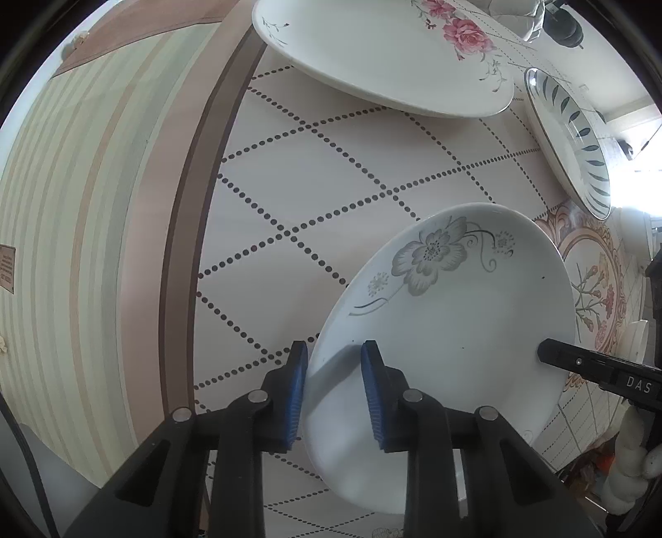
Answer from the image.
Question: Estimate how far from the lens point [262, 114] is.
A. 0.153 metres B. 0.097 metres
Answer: A

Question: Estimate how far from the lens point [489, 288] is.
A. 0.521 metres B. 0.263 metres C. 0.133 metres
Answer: C

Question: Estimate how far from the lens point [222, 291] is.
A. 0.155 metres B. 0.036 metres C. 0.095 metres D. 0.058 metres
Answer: A

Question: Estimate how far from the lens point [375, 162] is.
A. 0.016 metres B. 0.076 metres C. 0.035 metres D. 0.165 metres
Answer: D

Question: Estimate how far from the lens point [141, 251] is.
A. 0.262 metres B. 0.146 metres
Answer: B

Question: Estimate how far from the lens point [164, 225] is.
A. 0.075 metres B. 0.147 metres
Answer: B

